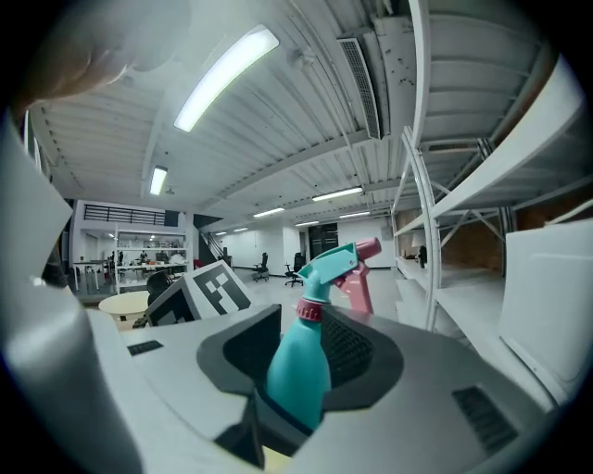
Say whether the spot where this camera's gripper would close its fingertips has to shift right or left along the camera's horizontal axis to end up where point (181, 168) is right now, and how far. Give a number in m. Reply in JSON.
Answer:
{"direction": "left", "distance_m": 2.218}

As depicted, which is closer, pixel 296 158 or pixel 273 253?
pixel 296 158

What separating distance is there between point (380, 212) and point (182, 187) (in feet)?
20.622

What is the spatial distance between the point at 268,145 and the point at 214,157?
960mm

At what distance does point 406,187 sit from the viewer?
1.226 m

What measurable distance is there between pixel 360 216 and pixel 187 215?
5901mm

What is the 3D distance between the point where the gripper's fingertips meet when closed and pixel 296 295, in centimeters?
378.4

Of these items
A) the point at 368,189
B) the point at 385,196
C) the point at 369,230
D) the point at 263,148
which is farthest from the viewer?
the point at 369,230

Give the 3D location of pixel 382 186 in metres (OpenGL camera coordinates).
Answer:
(2.101, 1.319, -3.190)

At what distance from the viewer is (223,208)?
4099 mm

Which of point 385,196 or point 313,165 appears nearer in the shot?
point 313,165

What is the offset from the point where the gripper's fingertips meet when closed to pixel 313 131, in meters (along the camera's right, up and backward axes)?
(0.191, 1.550, -1.590)

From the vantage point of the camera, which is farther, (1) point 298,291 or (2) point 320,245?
(2) point 320,245

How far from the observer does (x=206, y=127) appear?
1.316 metres

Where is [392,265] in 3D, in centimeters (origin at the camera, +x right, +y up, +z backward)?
(378.3, -114.3, -511.3)

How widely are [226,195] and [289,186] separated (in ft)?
5.254

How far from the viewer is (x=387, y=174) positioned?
111.98 inches

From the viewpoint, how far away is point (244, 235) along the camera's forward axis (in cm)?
507.7

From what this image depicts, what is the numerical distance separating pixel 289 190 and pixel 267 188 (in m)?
0.595

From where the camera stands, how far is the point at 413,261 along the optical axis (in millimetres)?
1449

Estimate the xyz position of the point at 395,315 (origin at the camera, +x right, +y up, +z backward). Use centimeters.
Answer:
(167.9, -138.3, -201.7)

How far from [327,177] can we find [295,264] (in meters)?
2.982

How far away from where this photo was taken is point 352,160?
2403mm

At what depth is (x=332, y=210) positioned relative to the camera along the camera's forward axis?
5.024 meters

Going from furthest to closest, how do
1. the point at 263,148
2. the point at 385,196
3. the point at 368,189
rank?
the point at 385,196 → the point at 368,189 → the point at 263,148

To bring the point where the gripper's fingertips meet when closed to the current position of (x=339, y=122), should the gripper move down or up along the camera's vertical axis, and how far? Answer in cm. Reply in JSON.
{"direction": "up", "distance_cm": 140.9}

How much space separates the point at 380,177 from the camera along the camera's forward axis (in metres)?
3.020
